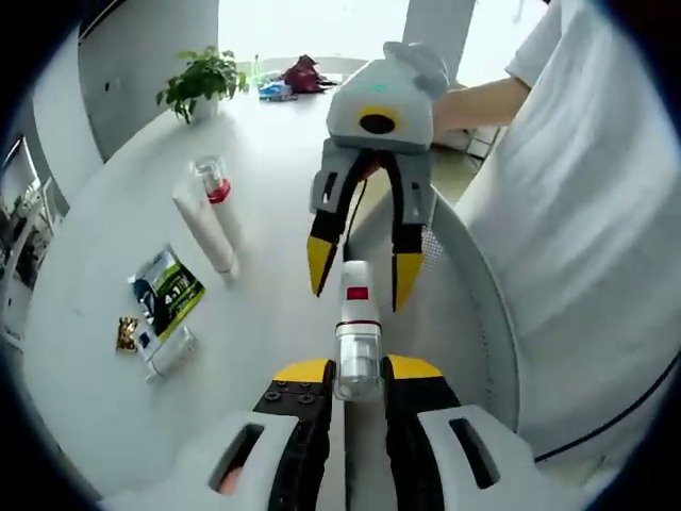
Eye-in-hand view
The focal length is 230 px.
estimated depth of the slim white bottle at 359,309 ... 14.8 cm
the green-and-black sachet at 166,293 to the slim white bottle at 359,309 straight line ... 33.4 cm
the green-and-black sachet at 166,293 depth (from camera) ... 28.2 cm
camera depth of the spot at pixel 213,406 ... 20.7 cm
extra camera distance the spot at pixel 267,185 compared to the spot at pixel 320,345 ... 17.0 cm
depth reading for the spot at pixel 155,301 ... 26.9 cm
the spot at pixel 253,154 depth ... 52.1 cm
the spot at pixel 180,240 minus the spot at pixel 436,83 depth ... 23.5 cm
